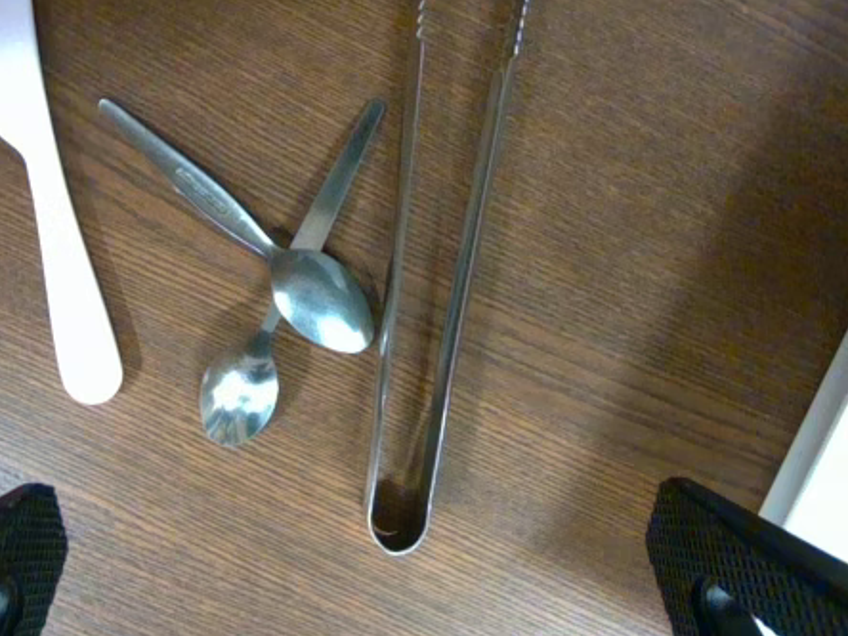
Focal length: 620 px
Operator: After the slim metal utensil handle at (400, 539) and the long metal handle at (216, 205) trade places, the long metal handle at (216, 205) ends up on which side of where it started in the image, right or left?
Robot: right
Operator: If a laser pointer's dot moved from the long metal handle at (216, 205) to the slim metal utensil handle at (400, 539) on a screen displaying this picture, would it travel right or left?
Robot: right
